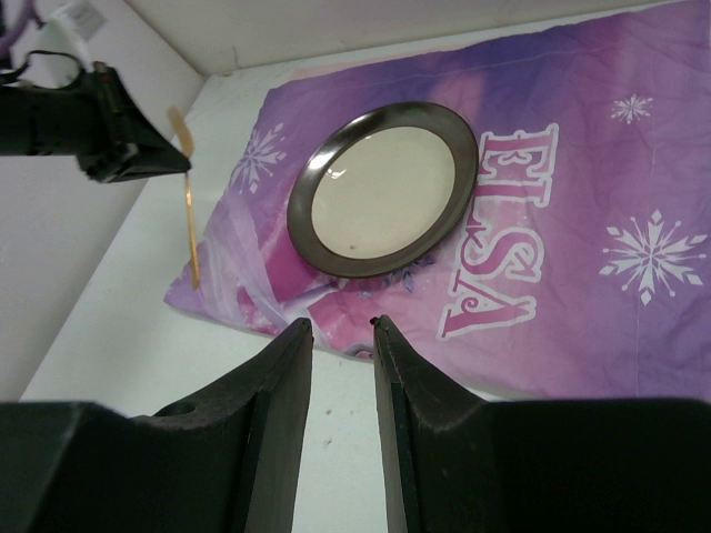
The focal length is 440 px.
At what distance from the camera does the point at column 422, row 391 appear in mm?
Answer: It's about 83 millimeters away.
depth from camera for the point at column 558, row 290
Answer in mm.
Answer: 354 millimeters or so.
does the camera sit more than 200 millimeters from the point at column 372, row 431
Answer: yes
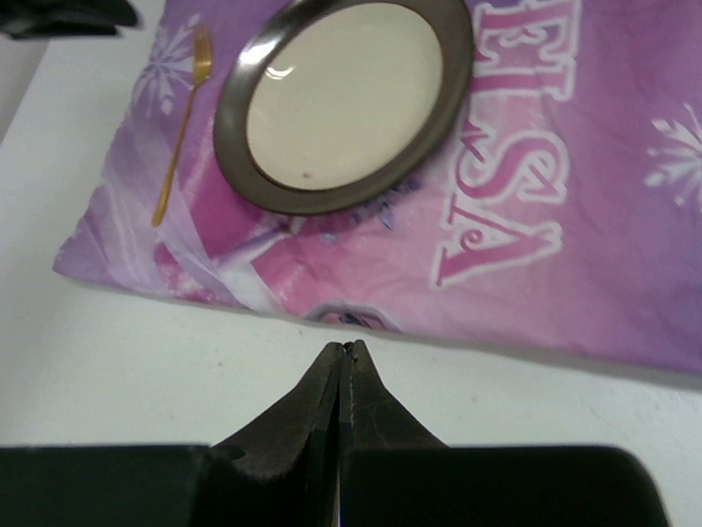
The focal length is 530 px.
At what distance from the camera does the point at column 211, row 104 appear in mm?
Answer: It's about 500 millimeters away.
depth from camera for the point at column 614, row 193
Answer in mm.
Answer: 309 millimeters or so.
does the camera sit more than 800 millimeters from the point at column 546, row 86
Answer: no
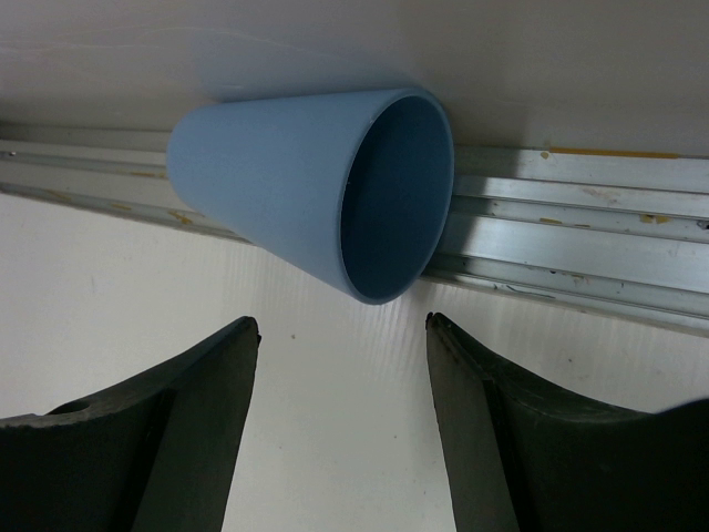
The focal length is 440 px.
At what distance from the camera does the point at column 640, row 202 appear in mm?
Answer: It's about 174 millimeters away.
depth from camera for the point at column 173, row 292
Answer in mm.
Answer: 287 millimeters or so.
does the camera sit more than 100 millimeters from the point at column 263, row 490
Answer: yes
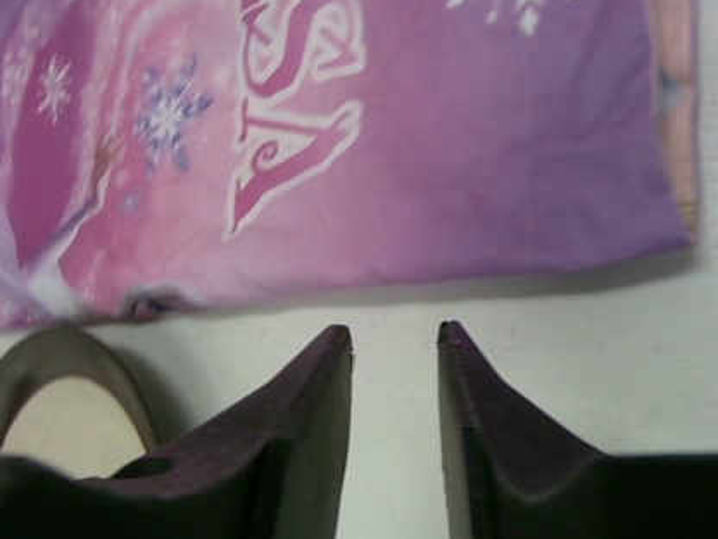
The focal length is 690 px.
At what distance from the camera does the point at column 152, row 132 appear in mm?
Answer: It's about 374 millimeters away.
depth from camera for the point at column 176, row 206
Answer in mm.
Answer: 347 millimeters or so.
does the camera sit more than 100 millimeters from the point at column 273, row 526
Answer: no
